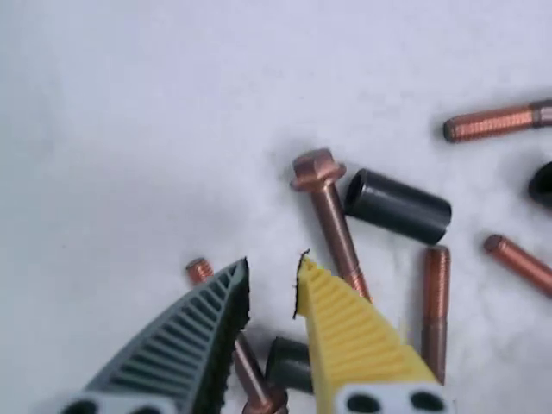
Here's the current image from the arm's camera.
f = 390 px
Can you tell how far point (524, 52) is from the camera? Roughly is fine. 6 inches
Can you tell how far point (176, 139) is from the camera? Roughly is fine. 6 inches
Can you tell how far the copper bolt at (332, 220) is from the camera? Roughly is fine. 6 inches
Can you tell how far point (227, 122) is from the camera? Roughly is fine. 6 inches
Can you tell how far point (188, 131) is from the camera? Roughly is fine. 6 inches
Can you tell how far point (531, 46) is from the camera? Roughly is fine. 6 inches
What's the distance between point (531, 46) and the copper bolt at (332, 220)? Roughly is fine. 4 inches
